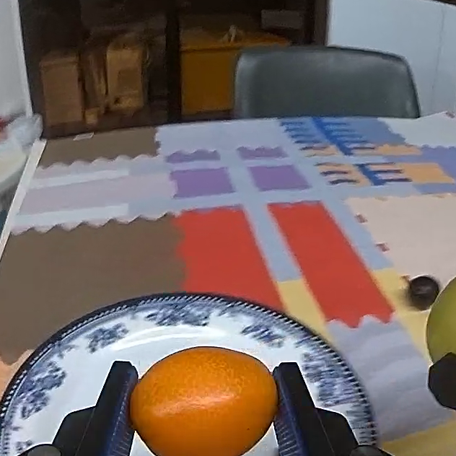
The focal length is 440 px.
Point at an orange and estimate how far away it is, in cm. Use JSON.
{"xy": [201, 407], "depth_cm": 9.4}
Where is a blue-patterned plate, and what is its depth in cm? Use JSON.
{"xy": [64, 356], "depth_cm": 27.5}
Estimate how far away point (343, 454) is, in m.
0.080
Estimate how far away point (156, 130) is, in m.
0.628
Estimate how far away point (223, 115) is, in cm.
127.1
